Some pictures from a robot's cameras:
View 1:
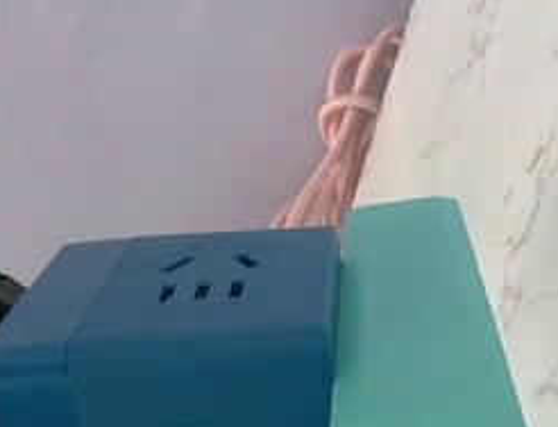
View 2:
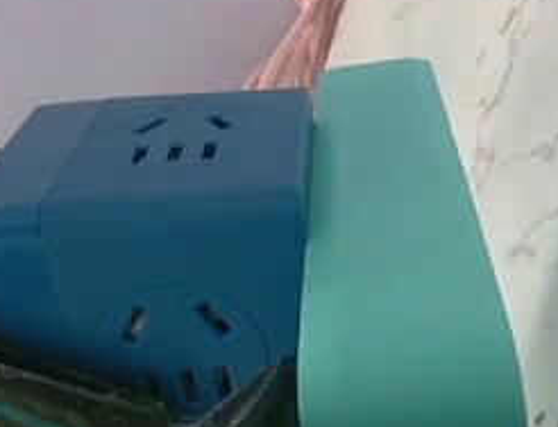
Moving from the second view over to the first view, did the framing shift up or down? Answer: Up
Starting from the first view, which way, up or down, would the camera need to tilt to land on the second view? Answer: Down
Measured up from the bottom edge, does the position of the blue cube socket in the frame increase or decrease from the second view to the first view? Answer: Decrease
